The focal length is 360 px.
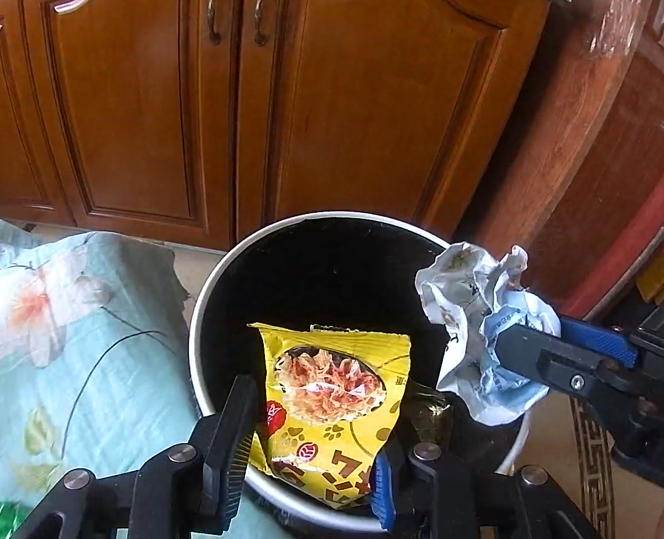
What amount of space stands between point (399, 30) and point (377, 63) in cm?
6.5

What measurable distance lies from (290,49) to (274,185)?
26.7cm

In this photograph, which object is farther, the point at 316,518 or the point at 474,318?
the point at 474,318

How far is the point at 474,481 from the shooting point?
70 mm

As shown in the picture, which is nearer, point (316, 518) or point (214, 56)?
point (316, 518)

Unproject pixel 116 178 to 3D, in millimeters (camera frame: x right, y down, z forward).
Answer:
(-452, -203, 656)

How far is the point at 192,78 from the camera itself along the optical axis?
50.4cm

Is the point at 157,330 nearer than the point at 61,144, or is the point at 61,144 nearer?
the point at 157,330

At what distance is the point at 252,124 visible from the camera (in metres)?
0.573

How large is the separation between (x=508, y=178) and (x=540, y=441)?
1.919 feet

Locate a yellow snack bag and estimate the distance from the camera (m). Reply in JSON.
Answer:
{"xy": [332, 401], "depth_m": 0.104}

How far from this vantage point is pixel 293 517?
0.128 metres

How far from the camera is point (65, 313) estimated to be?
17.6cm

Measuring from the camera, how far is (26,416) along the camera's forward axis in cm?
13.0

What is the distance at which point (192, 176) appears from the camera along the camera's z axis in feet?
2.158

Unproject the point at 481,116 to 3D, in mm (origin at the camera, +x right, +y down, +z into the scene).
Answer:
(252, -256, 528)

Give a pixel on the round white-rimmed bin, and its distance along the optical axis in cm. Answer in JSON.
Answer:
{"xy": [204, 314], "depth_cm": 18.0}

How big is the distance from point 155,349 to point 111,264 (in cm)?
7.9

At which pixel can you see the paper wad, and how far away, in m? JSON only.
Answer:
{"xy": [473, 302], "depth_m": 0.152}

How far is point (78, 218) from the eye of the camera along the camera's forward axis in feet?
2.433

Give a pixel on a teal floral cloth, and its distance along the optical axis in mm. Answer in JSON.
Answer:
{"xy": [4, 360], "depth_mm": 145}
